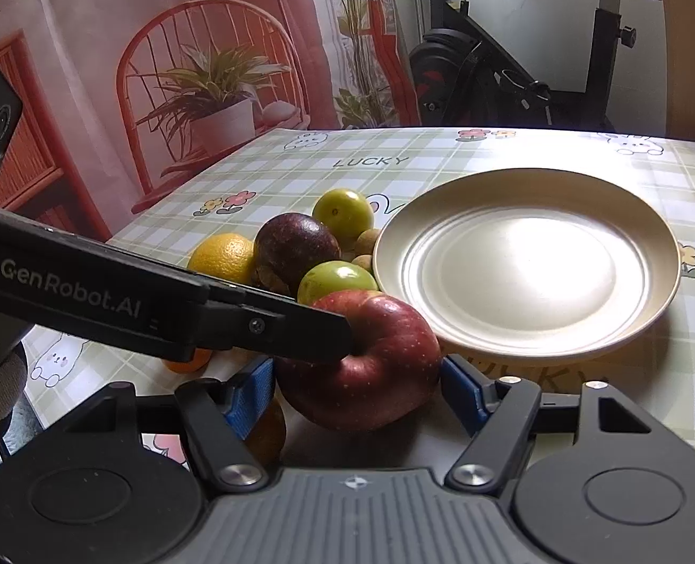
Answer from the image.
Depth of the apple @ (380, 365) from the viewer?
It's roughly 129mm from the lens.
is the point at (240, 107) further away than 1000mm from cam
no
Quick check: how far is the apple @ (380, 365) from the point at (442, 371)?
Roughly 22mm in a straight line.
Let me know the depth of the point at (442, 371).
I'd say 133mm.
Is the point at (677, 188) out past 100mm from the camera?
yes
camera to the point at (686, 378) distance pls
Roughly 141mm from the viewpoint.
Find the real distance, not the image one, between the point at (240, 107) and the point at (686, 378).
About 843mm, straight-line.
The point at (275, 188) and the point at (678, 236): which one is nearer to the camera?
The point at (678, 236), I think.
